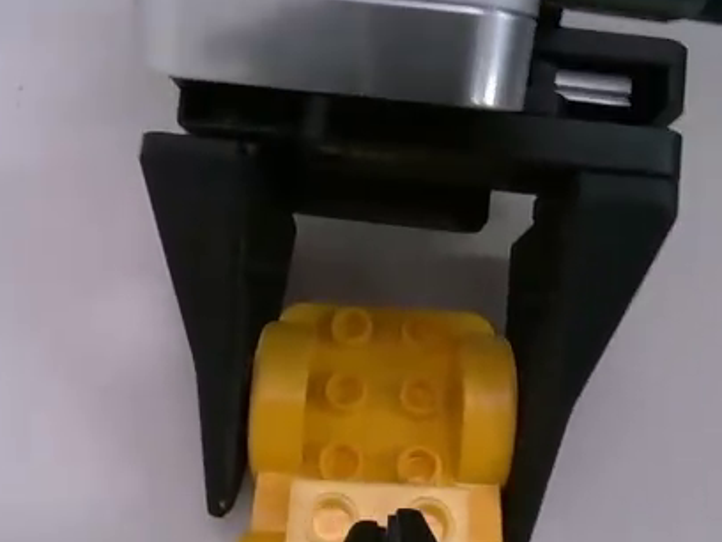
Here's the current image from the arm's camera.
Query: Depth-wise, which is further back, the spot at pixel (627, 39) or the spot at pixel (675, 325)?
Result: The spot at pixel (675, 325)
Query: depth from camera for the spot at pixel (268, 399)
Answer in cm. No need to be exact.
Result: Around 14 centimeters
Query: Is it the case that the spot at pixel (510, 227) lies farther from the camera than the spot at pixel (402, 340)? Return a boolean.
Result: True
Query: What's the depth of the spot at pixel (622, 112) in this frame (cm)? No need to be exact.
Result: Around 13 centimeters
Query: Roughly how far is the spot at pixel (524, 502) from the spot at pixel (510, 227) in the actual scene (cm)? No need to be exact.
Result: Around 9 centimeters
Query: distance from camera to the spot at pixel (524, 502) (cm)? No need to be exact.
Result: Around 14 centimeters
